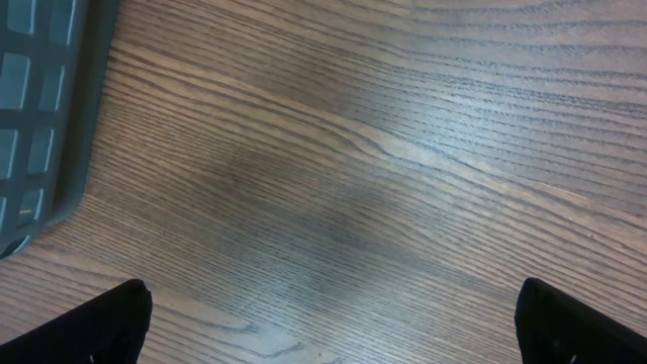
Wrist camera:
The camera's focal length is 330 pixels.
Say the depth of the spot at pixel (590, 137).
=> Approx. 20.1 centimeters
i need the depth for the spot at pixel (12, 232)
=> Approx. 18.1 centimeters
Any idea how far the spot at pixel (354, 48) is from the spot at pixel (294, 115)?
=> Approx. 5.8 centimeters
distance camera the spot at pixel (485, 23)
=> Approx. 19.9 centimeters
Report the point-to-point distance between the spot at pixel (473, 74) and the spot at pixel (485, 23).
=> Approx. 3.0 centimeters
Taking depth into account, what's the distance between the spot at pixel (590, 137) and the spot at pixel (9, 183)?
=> Approx. 33.2 centimeters
